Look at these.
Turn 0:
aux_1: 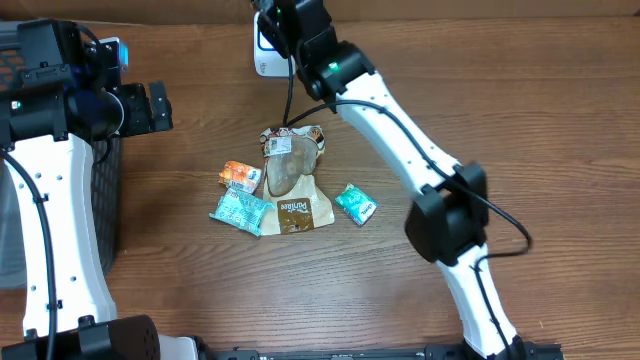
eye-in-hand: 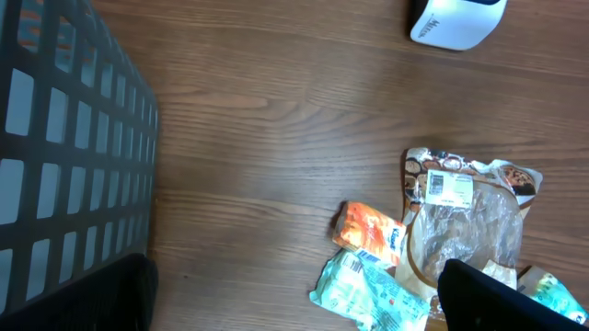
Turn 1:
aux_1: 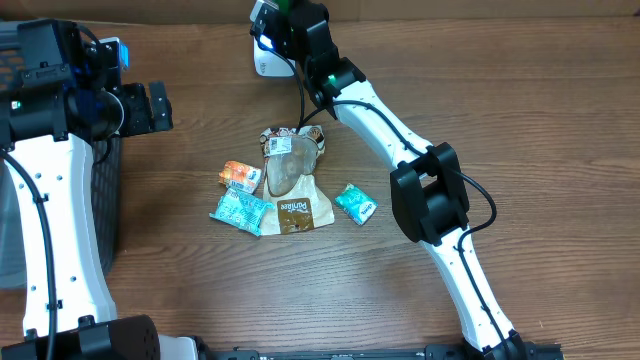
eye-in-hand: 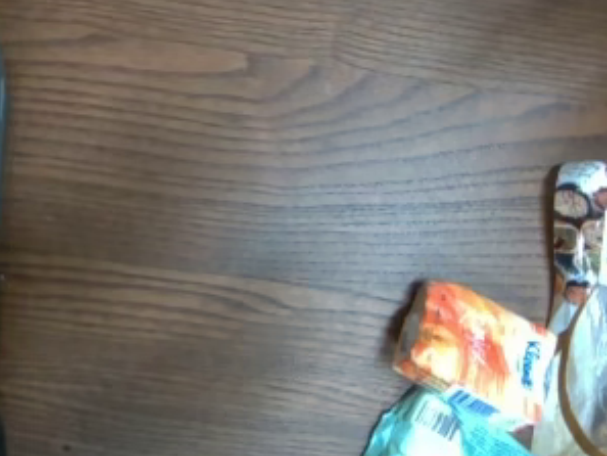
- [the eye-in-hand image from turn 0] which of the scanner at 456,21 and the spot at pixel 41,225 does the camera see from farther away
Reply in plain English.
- That's the scanner at 456,21.
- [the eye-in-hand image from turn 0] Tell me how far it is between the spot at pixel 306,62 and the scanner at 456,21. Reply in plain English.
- It comes to 18.0 centimeters.
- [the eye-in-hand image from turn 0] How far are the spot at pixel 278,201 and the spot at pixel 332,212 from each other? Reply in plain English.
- I'd say 6.7 centimeters.
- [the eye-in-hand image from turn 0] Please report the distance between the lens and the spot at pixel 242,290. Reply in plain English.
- About 34.9 centimeters.
